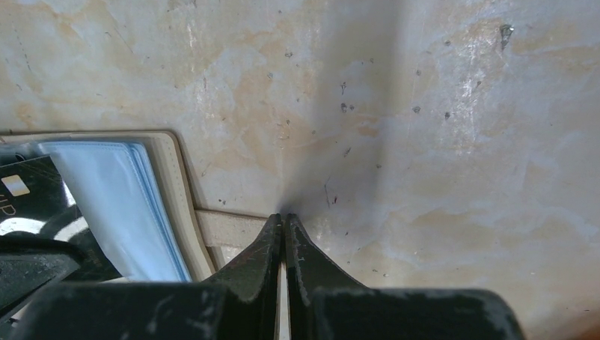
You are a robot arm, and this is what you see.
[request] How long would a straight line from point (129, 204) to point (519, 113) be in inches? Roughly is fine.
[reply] 7 in
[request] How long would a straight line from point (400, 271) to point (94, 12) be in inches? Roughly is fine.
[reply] 7 in
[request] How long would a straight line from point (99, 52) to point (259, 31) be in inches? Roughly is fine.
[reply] 3 in
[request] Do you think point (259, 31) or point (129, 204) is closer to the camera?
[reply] Point (259, 31)
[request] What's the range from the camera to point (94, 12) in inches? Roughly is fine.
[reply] 5 in
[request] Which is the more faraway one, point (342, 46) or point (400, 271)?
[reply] Point (400, 271)
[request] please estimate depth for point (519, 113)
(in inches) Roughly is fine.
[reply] 4 in
